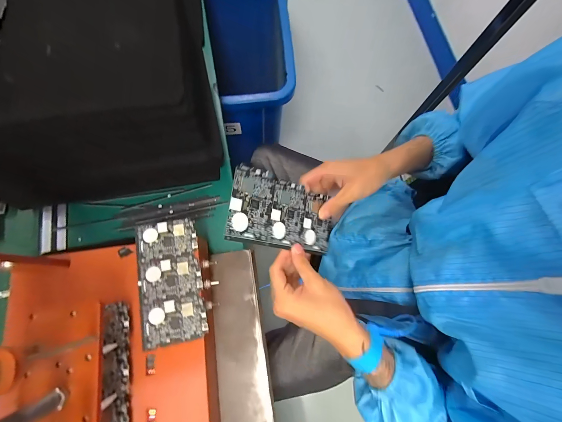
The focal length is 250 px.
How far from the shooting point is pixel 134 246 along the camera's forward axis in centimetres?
35.9

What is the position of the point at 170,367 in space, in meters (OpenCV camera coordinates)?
(-0.144, 0.203, 0.322)

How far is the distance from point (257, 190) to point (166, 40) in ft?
0.781

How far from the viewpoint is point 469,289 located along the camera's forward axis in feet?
0.786

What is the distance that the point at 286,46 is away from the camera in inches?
38.68

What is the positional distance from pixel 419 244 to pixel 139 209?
45.9 centimetres

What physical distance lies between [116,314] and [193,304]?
0.095 meters

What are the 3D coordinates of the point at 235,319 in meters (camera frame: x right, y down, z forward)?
(-0.073, 0.174, 0.396)

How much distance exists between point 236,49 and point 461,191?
99.5cm

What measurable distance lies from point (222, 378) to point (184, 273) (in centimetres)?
17.4

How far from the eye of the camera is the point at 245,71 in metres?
1.045

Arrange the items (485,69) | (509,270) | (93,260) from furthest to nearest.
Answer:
(485,69)
(93,260)
(509,270)

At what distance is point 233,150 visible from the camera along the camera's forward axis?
0.880 meters

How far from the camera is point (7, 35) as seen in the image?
11.85 inches

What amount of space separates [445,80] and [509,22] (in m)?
0.141

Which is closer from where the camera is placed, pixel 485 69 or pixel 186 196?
pixel 186 196

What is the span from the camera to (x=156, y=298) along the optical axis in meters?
0.340

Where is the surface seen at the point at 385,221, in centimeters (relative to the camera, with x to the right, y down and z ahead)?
(18.1, 1.8, 43.0)

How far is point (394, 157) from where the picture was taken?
1.146 feet

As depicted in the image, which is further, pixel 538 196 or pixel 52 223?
pixel 52 223

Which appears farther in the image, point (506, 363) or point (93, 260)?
point (93, 260)

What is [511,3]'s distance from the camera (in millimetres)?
420

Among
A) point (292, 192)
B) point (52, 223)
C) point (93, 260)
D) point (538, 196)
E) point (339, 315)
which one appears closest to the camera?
point (538, 196)
